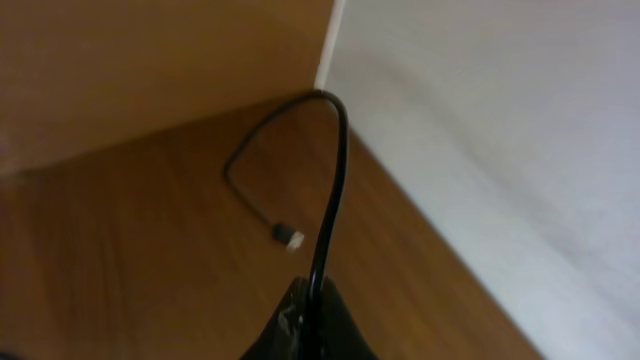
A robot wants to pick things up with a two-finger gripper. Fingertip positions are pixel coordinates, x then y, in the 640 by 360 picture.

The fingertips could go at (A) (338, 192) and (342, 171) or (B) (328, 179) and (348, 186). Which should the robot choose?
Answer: B

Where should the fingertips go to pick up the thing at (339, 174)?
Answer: [[329, 159], [354, 168]]

